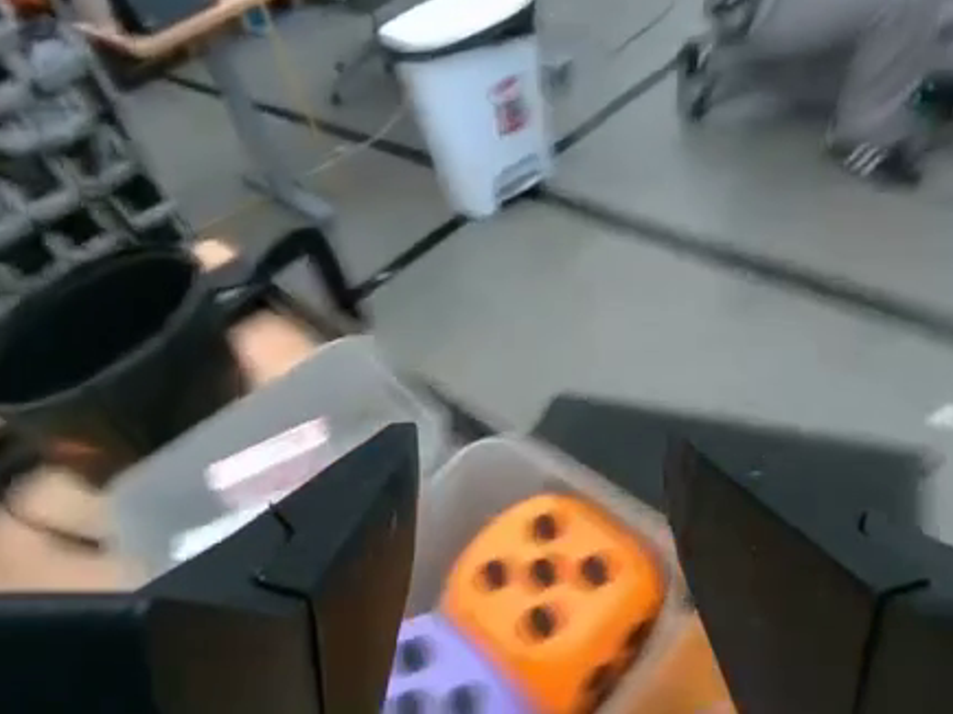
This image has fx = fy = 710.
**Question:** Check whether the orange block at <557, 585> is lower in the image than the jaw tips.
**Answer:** Yes

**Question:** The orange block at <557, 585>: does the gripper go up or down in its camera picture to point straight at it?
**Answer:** Down

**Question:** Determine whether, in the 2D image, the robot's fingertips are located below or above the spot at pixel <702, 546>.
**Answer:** Above

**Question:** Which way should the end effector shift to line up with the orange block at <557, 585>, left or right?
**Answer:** Right

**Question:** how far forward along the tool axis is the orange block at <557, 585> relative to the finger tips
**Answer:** 159 mm

